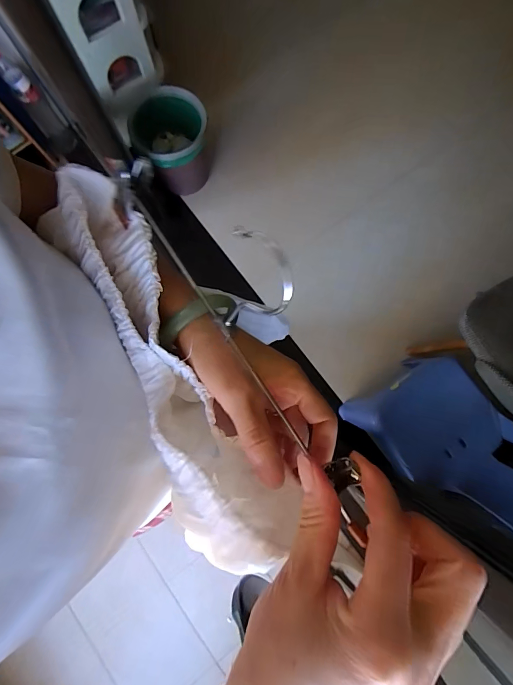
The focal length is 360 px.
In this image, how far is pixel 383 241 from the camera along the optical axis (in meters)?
1.52

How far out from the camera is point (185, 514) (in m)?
0.27

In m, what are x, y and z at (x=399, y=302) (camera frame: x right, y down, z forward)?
(0.599, -0.176, 1.509)

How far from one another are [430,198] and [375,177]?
36.4 centimetres

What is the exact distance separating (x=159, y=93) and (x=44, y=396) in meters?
1.32

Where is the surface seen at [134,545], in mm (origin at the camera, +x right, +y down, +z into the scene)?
(-440, 717, 1355)

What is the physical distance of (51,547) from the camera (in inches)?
8.20

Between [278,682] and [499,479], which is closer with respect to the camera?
[278,682]

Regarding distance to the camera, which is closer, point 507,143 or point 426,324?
point 426,324

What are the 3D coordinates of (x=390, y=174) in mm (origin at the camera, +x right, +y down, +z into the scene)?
(786, -999, 2071)

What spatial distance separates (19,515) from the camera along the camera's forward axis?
19.2 cm

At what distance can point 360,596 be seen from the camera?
15.9 cm

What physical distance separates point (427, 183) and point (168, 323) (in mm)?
2336

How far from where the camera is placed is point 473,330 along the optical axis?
982 millimetres

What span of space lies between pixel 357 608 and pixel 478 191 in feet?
7.51

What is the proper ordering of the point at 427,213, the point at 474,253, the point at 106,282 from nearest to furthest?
the point at 106,282 < the point at 474,253 < the point at 427,213

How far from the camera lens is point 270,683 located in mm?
158

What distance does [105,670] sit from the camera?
117.9cm

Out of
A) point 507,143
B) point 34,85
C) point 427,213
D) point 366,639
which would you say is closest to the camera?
point 366,639

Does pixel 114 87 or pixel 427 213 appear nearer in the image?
pixel 114 87

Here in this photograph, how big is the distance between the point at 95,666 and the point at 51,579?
1.35 metres

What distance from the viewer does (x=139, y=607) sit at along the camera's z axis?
1281mm
